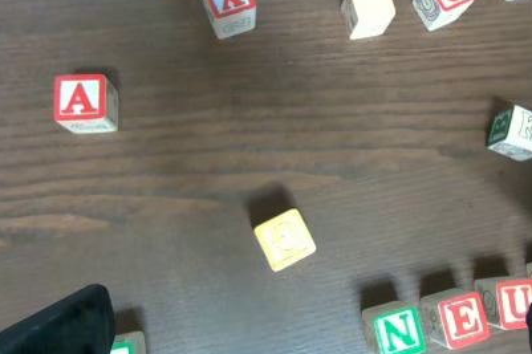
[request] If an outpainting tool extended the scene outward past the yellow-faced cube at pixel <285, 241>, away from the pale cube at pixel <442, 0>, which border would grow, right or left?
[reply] Left
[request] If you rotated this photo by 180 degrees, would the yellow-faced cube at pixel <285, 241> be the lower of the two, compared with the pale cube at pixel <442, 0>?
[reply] No
